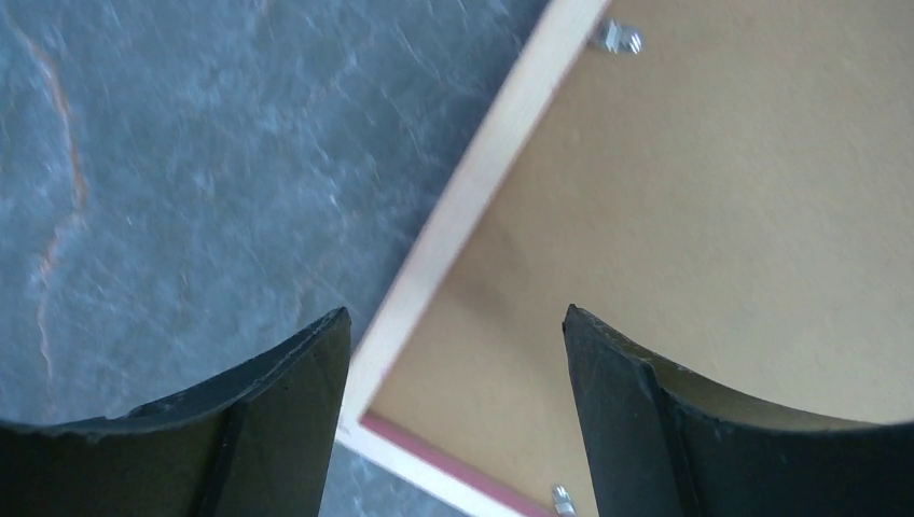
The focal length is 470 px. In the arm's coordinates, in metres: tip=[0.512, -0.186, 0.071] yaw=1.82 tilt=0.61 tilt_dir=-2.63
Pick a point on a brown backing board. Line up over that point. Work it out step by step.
Brown backing board: at (700, 212)
Going straight down, the gripper lands at: (479, 272)
Gap right in the image ≈ 0.083 m
Gap up in the image ≈ 0.029 m
Image right, in the arm's axes = (cos(yaw), sin(yaw)) = (cos(1.82), sin(1.82)) = (-0.247, 0.969)
Image up, in the arm's axes = (-sin(yaw), cos(yaw)) = (-0.969, -0.247)
Move = gap right × image right + gap up × image up = 0.083 × (-0.247, 0.969) + 0.029 × (-0.969, -0.247) = (-0.049, 0.073) m
Target = tip + move = (0.512, -0.186) + (-0.049, 0.073) = (0.463, -0.113) m
Length of the move = √((-0.049)² + 0.073²) = 0.088 m
Lined up already (within 0.02 m)? 0.088 ≥ 0.02, so no
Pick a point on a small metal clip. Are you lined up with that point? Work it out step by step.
Small metal clip: at (559, 494)
Going straight down, the gripper lands at: (479, 272)
Gap right in the image ≈ 0.040 m
Gap up in the image ≈ -0.114 m
Image right, in the arm's axes = (cos(yaw), sin(yaw)) = (cos(1.82), sin(1.82)) = (-0.247, 0.969)
Image up, in the arm's axes = (-sin(yaw), cos(yaw)) = (-0.969, -0.247)
Move = gap right × image right + gap up × image up = 0.040 × (-0.247, 0.969) + (-0.114) × (-0.969, -0.247) = (0.101, 0.067) m
Target = tip + move = (0.512, -0.186) + (0.101, 0.067) = (0.613, -0.119) m
Length of the move = √(0.101² + 0.067²) = 0.121 m
Lined up (within 0.02 m)? 0.121 ≥ 0.02, so no
